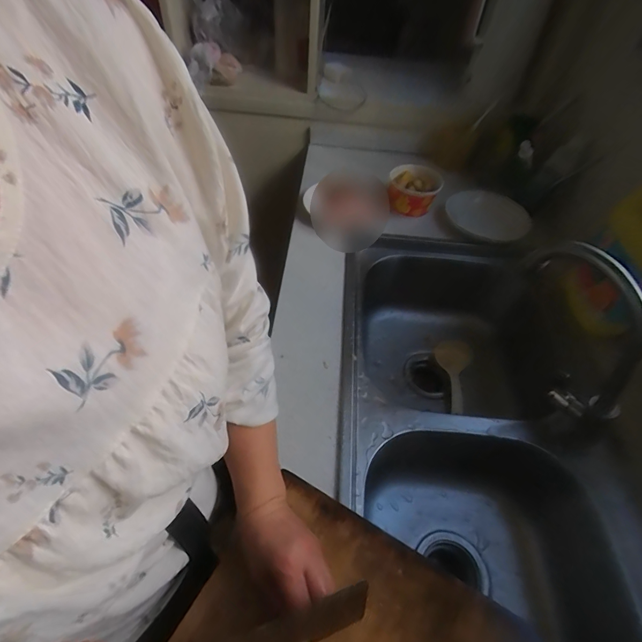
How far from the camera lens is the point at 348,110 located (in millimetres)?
933

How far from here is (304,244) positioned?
0.737 meters

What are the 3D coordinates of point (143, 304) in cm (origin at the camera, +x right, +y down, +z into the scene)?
(-9.3, -0.9, 19.5)

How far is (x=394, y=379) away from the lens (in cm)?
76.7

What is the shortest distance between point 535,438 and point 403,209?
492 mm

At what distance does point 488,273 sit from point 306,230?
383 mm

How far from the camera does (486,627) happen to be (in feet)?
1.142

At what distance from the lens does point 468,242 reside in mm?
755

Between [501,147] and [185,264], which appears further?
[501,147]

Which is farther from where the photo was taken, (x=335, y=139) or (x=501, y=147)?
(x=335, y=139)

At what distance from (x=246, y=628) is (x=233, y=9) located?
1.165 metres

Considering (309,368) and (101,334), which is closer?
(101,334)

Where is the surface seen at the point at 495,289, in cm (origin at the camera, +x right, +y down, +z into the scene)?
(36.1, -6.5, 77.3)

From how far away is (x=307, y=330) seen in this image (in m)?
0.599

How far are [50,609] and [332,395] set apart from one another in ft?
1.250

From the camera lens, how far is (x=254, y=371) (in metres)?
0.359

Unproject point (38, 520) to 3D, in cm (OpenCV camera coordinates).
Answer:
(-13.0, 9.2, 17.2)

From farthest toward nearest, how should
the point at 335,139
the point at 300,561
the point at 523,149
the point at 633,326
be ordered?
1. the point at 335,139
2. the point at 523,149
3. the point at 633,326
4. the point at 300,561

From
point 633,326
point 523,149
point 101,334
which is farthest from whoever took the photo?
point 523,149

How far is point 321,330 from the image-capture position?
59.7 cm

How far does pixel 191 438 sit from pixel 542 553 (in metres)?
0.542

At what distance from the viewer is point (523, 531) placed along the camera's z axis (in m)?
0.550

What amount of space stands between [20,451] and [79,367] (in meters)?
0.040
